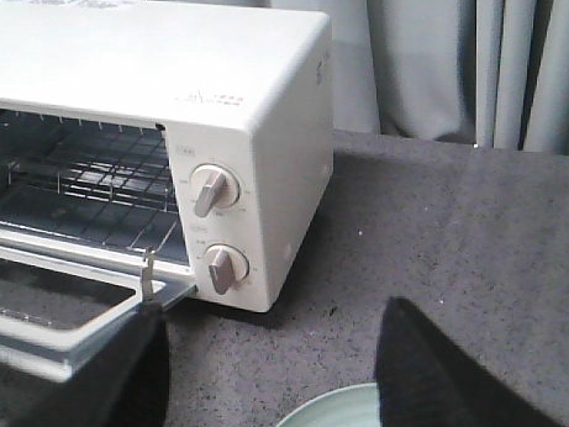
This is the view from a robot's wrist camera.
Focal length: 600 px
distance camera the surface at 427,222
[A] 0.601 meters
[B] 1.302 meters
A
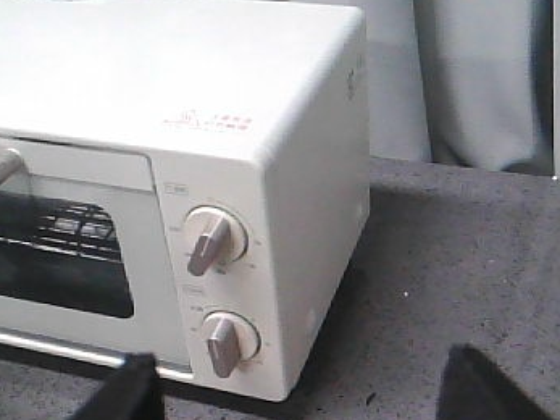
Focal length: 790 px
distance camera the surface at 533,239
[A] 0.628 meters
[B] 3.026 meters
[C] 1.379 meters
A
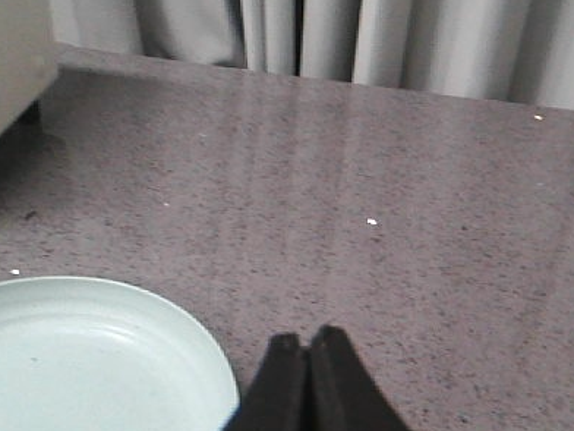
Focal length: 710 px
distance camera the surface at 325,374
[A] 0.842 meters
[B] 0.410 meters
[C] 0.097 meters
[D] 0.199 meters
C
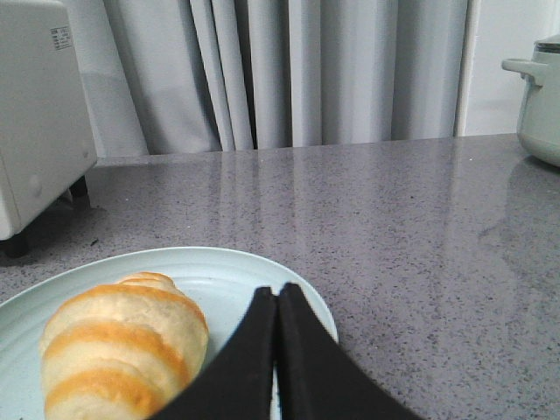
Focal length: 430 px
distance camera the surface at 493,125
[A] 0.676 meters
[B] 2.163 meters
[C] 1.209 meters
A
